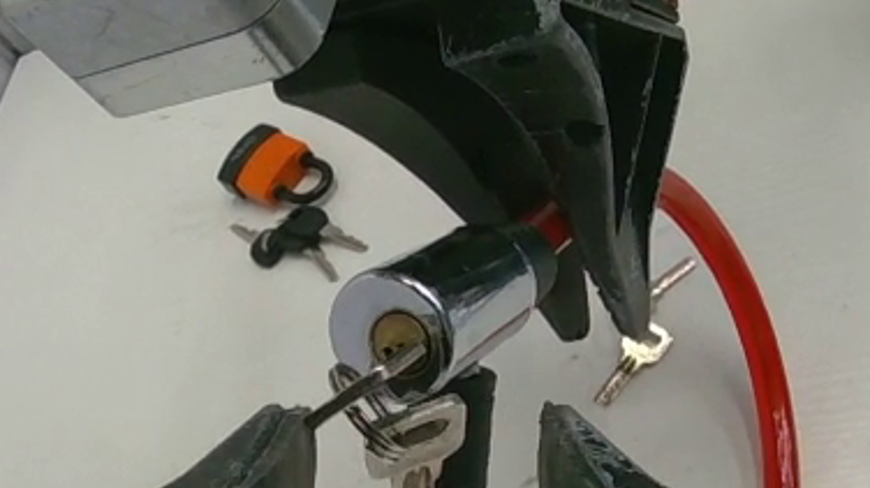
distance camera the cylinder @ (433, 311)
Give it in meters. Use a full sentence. The cylinder @ (433, 311) lies at roughly 0.154 meters from the camera.
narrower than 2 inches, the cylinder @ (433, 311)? yep
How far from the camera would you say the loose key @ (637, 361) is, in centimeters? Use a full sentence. In this image, the depth of the loose key @ (637, 361) is roughly 37.5 centimeters.
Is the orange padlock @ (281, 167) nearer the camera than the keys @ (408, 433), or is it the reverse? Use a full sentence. Out of the orange padlock @ (281, 167) and the keys @ (408, 433), closest to the camera is the keys.
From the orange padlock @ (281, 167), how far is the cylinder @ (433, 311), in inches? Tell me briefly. Straight-line distance, the orange padlock @ (281, 167) to the cylinder @ (433, 311): 15.2 inches.
